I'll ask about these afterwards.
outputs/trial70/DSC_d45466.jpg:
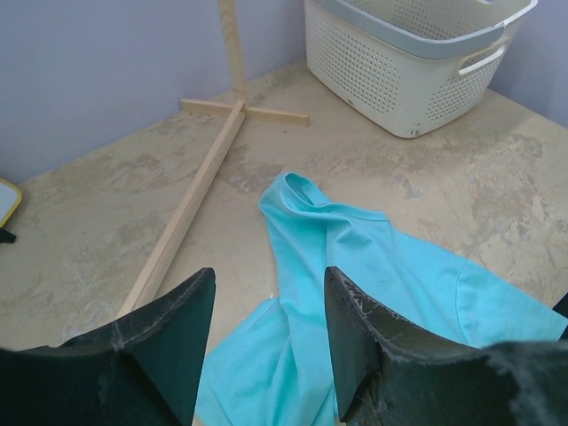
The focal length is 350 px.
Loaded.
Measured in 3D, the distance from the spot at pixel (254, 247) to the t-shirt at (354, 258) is 16.4 cm.
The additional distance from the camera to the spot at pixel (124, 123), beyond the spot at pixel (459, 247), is 17.0 cm.
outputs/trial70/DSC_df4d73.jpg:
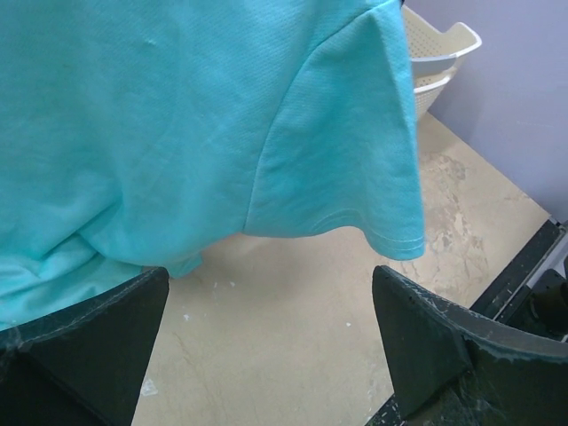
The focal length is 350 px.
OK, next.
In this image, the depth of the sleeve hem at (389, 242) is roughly 19.8 cm.
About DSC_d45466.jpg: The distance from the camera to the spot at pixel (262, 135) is 67.3 cm.
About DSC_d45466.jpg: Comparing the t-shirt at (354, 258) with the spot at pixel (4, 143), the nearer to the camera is the t-shirt at (354, 258).
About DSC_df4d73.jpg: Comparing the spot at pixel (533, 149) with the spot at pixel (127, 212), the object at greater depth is the spot at pixel (533, 149).
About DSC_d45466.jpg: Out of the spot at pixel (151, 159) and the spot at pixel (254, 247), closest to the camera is the spot at pixel (254, 247).
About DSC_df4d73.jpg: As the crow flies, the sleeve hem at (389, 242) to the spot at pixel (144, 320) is 13.5 cm.
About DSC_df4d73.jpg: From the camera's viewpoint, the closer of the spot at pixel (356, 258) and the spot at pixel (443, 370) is the spot at pixel (443, 370).
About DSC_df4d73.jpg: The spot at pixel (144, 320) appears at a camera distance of 12.3 cm.
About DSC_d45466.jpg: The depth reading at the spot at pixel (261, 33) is 73.7 cm.
